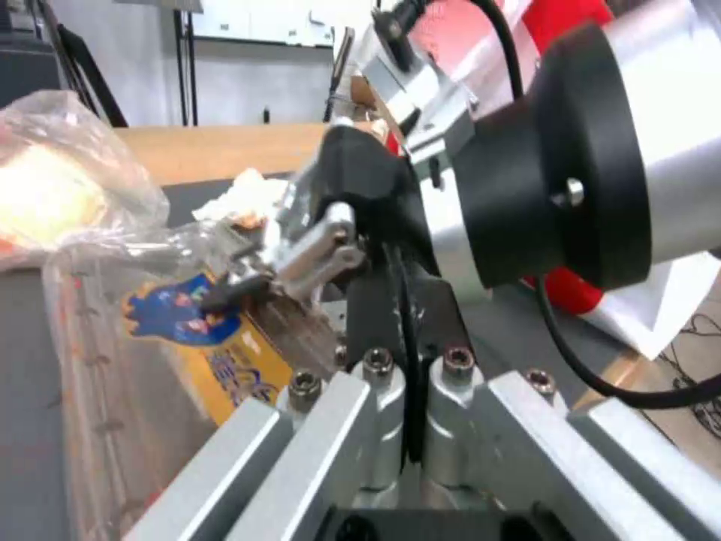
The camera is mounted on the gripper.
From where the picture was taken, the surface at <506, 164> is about 12 centimeters away.
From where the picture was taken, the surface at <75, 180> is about 26 centimeters away.
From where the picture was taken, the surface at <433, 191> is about 12 centimeters away.
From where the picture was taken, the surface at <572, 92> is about 10 centimeters away.
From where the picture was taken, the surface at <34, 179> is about 24 centimeters away.
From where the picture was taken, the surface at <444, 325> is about 11 centimeters away.
